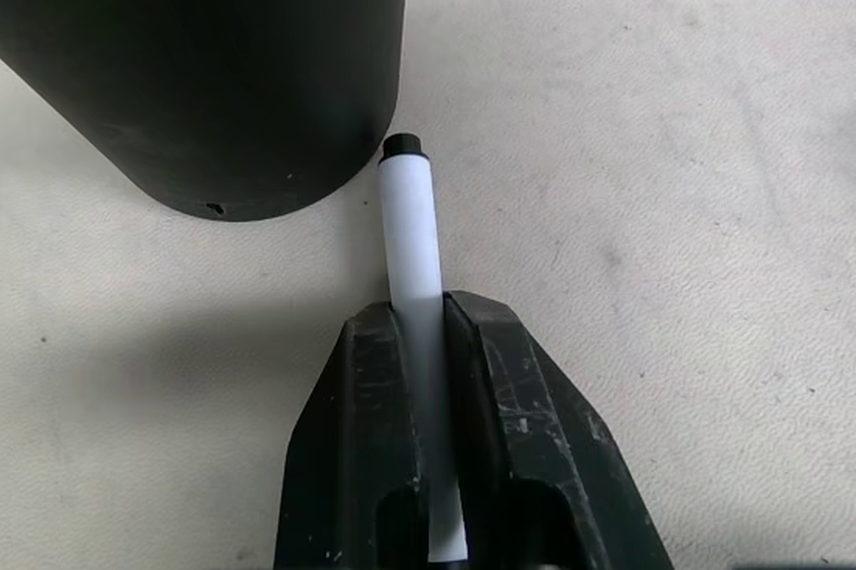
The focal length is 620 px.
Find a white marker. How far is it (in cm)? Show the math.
Location: (406, 225)
Edge pixels: (401, 133), (441, 562)
Size in the image = √((441 − 401)² + (562 − 133)²) = 431 px
True size ≈ 7.1 cm
Distance from the camera = focal length × true size / size in the image = 620 × 7.1 / 431 = 10.2 cm
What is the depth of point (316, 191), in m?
0.113
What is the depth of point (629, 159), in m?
0.115
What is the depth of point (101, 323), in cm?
11.0
